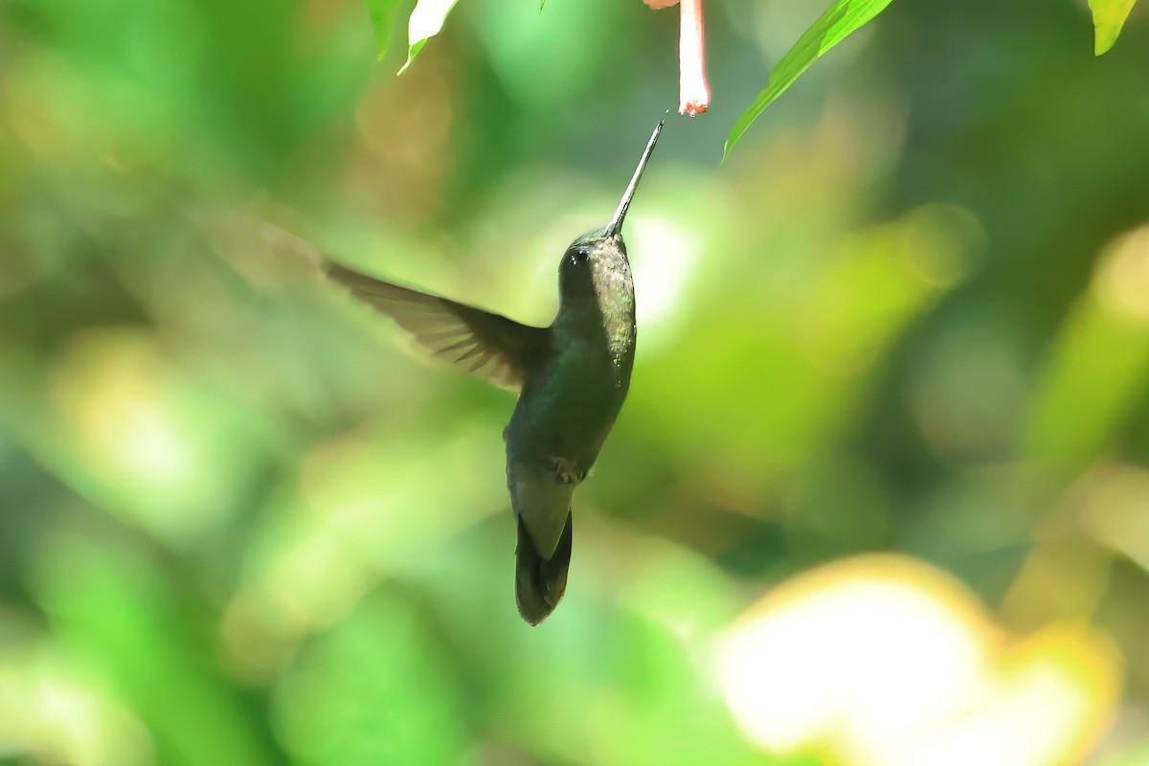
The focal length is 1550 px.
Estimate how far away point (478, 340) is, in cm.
35.8
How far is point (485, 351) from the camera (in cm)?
36.2
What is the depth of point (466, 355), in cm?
36.3
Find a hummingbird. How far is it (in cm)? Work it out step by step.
Location: (545, 384)
Opposite edges: (545, 618), (655, 128)
Size in the image = sqrt((655 - 545)**2 + (618 - 128)**2) = 502 px
Real size ~ 11.2 cm
Depth = focal length * real size / size in the image = 1550 * 11.2 / 502 = 34.6 cm
